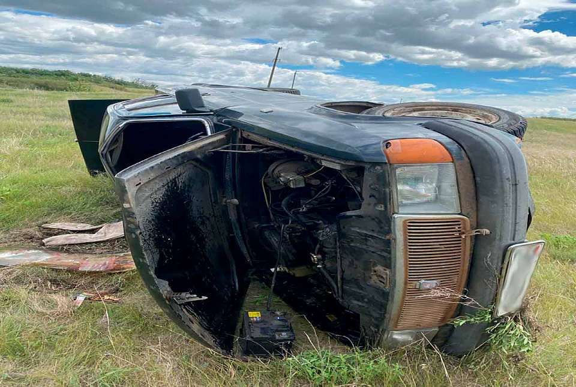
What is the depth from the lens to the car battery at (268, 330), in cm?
271.3
